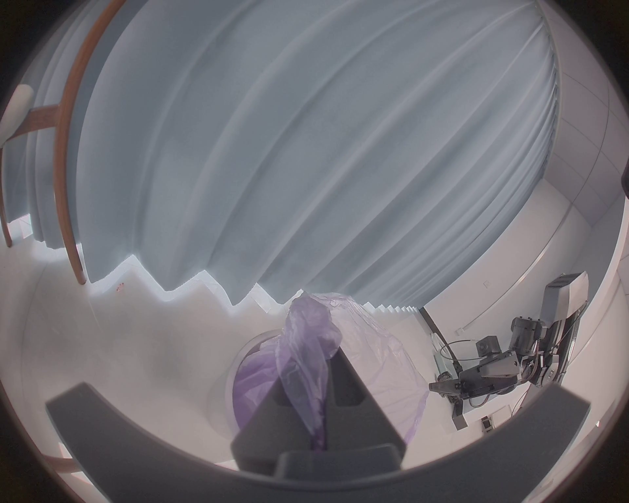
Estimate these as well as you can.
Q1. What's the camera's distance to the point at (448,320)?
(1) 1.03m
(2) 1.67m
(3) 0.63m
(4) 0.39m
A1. 2

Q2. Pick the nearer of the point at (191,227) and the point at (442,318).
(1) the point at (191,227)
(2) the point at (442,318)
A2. 1

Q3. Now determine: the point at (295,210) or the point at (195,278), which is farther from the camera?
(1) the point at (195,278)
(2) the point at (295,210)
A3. 1

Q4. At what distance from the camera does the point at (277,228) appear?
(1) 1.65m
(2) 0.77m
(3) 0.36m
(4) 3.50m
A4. 3

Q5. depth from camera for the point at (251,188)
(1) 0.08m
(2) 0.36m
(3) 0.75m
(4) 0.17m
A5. 2

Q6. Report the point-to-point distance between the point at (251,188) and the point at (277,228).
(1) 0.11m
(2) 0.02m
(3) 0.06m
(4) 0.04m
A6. 1

